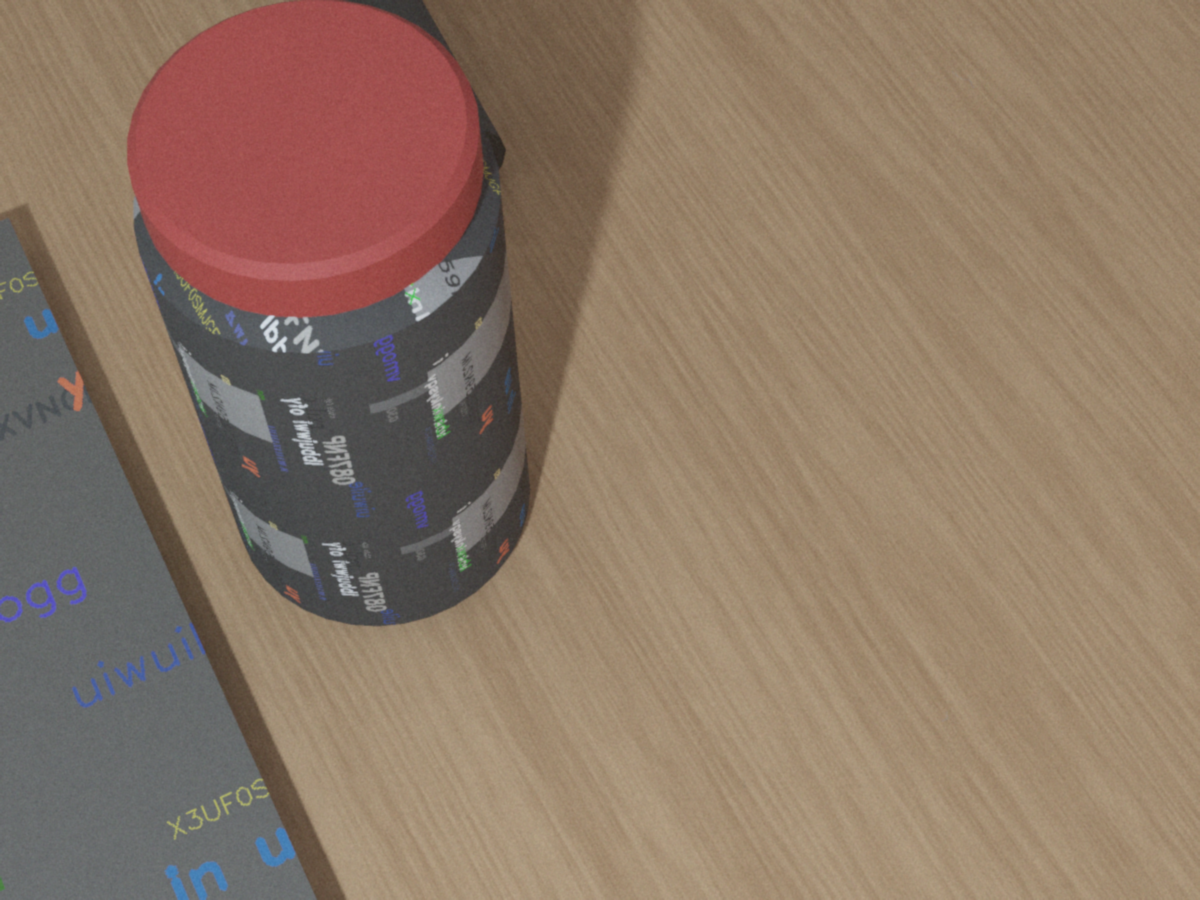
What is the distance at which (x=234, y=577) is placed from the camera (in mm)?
477

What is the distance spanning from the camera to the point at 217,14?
1.829ft

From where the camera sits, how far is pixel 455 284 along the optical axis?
37.3 centimetres

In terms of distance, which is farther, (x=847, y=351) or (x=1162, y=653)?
(x=847, y=351)

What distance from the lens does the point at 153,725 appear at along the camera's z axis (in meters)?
0.445

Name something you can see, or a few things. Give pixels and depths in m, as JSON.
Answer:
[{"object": "jar", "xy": [338, 302], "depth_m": 0.360}]

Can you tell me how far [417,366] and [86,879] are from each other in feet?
0.430

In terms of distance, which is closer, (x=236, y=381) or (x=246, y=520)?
(x=236, y=381)

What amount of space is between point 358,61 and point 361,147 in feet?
0.061

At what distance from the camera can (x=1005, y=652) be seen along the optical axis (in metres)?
0.464

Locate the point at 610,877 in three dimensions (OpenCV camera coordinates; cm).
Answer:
(0.2, 8.8, 44.1)

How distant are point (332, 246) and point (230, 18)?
0.175ft

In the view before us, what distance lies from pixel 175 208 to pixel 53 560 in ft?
0.434

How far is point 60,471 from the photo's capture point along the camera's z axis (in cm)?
47.5

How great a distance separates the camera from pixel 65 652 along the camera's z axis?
1.487 feet

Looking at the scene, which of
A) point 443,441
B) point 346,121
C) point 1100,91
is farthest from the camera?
point 1100,91

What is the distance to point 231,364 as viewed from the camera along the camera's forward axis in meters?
0.377

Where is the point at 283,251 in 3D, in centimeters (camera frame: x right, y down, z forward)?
(-5.2, -3.3, 35.4)
